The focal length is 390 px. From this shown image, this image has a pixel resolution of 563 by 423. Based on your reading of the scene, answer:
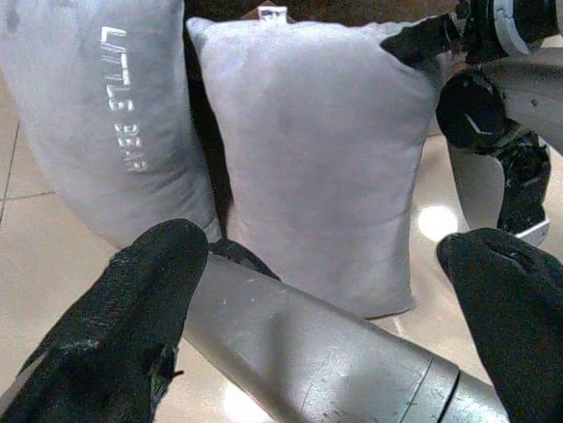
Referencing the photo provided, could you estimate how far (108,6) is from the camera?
33.7cm

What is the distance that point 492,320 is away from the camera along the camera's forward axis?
0.083m

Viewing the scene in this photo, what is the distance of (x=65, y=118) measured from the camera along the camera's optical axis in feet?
1.342

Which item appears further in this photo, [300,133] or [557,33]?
[300,133]

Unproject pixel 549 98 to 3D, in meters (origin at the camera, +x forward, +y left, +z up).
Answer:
(0.334, -0.234, 0.099)

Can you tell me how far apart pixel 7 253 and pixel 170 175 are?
0.393 meters

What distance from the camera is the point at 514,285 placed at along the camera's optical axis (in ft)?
0.246

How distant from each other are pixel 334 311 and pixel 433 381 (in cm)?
6.1

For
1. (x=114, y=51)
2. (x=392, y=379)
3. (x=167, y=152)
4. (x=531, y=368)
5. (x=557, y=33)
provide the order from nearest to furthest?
(x=531, y=368) → (x=392, y=379) → (x=557, y=33) → (x=114, y=51) → (x=167, y=152)

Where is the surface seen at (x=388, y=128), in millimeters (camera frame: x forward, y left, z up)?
(371, -103, 79)

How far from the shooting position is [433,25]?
0.335 meters

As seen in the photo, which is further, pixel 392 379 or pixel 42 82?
pixel 42 82

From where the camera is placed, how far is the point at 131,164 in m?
0.442

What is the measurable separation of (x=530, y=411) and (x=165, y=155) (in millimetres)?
428

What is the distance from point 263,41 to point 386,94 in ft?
0.401

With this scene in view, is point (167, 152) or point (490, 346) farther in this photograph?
point (167, 152)

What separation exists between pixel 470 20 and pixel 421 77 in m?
0.059

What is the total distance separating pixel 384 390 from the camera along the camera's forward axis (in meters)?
0.174

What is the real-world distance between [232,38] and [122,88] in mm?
116

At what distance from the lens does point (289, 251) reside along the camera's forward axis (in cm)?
48.7

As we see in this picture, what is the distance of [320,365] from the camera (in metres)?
0.191

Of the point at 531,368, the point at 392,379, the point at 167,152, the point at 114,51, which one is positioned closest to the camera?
the point at 531,368

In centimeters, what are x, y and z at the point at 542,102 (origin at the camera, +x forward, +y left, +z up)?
(34.2, -23.3, 9.7)
